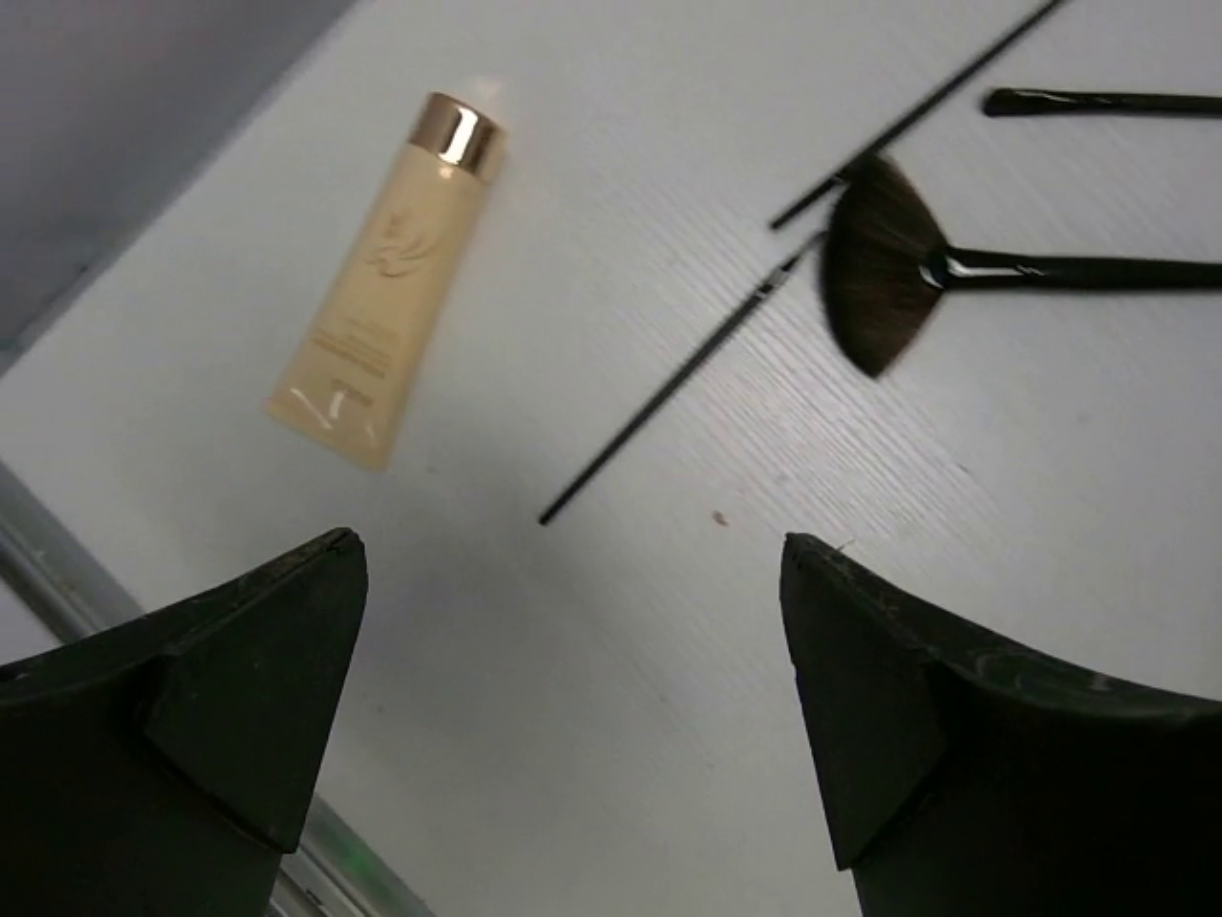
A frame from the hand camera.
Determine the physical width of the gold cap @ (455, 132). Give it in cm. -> roughly 2.3cm
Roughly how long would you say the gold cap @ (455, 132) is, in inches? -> roughly 1.4in
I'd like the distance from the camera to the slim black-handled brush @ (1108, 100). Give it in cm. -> roughly 29.7cm
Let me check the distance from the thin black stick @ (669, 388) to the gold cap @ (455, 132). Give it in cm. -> roughly 13.0cm
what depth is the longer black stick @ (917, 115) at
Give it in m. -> roughly 0.301m
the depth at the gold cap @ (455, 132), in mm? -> roughly 286mm
